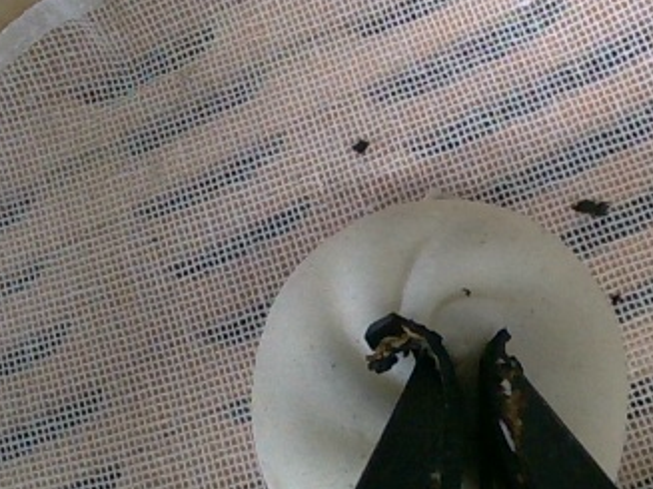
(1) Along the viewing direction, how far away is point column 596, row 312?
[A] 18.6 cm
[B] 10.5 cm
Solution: B
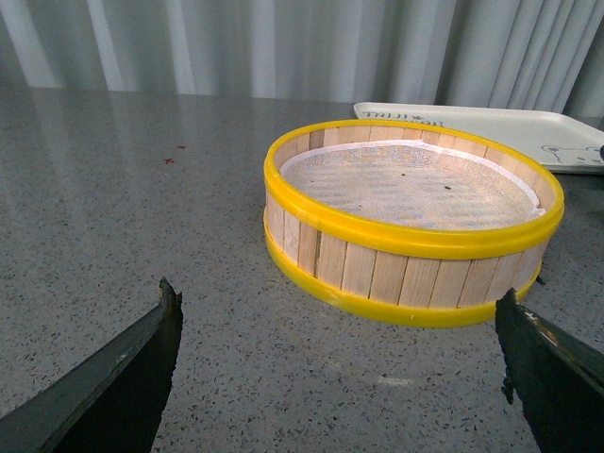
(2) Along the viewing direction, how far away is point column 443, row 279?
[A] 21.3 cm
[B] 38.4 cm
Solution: A
